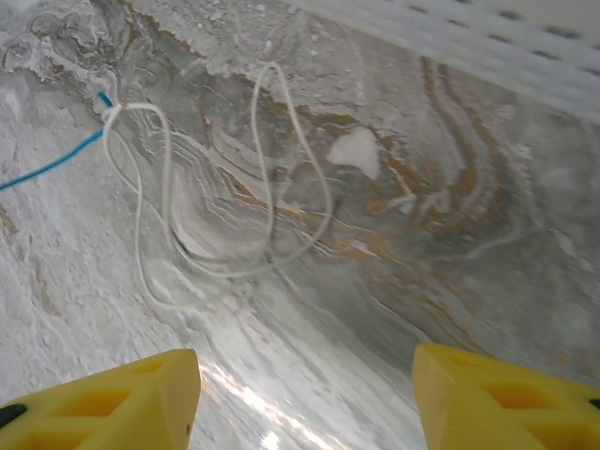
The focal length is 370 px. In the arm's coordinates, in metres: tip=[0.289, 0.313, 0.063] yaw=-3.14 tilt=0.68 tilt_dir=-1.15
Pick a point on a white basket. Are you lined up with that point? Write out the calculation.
White basket: pixel (536, 47)
Spot straight below the gripper: (343, 340)
Error right in the image ≈ 0.071 m
Error up in the image ≈ 0.096 m
Image right, in the arm's axes = (cos(yaw), sin(yaw)) = (cos(-3.14), sin(-3.14)) = (-1.000, -0.002)
Image up, in the arm's axes = (-sin(yaw), cos(yaw)) = (0.002, -1.000)
Move = error right * image right + error up * image up = 0.071 * (-1.000, -0.002) + 0.096 * (0.002, -1.000) = (-0.071, -0.096) m
Target = tip + move = (0.289, 0.313) + (-0.071, -0.096) = (0.218, 0.217) m
Distance to move = sqrt((-0.071)^2 + (-0.096)^2) = 0.119 m
Lined up (within 0.02 m)? 0.119 >= 0.02, so no
